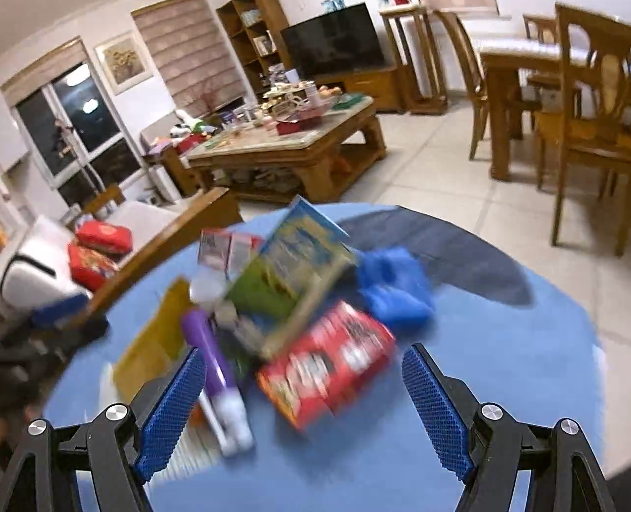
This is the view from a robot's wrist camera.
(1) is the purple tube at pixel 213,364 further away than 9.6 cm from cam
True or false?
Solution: true
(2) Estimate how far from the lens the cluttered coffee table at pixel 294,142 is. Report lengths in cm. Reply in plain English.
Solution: The cluttered coffee table at pixel 294,142 sits about 156.6 cm away.
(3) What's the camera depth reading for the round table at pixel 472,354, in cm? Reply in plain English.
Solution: It's roughly 19.2 cm from the lens.
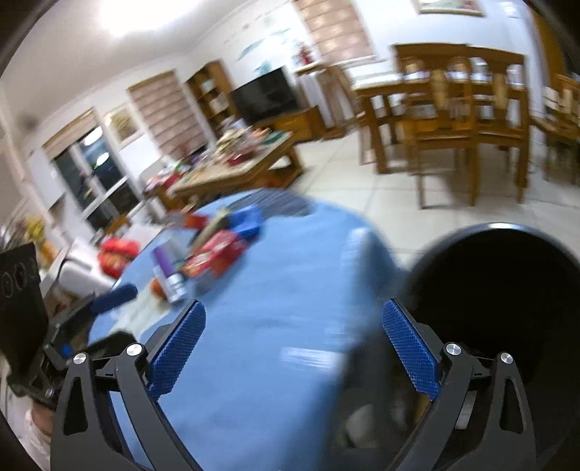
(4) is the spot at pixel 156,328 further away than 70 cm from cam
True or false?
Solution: false
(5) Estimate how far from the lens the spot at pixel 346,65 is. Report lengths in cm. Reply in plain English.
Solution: The spot at pixel 346,65 sits about 240.7 cm away.
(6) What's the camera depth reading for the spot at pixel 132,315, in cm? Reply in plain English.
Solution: It's roughly 33.4 cm from the lens.
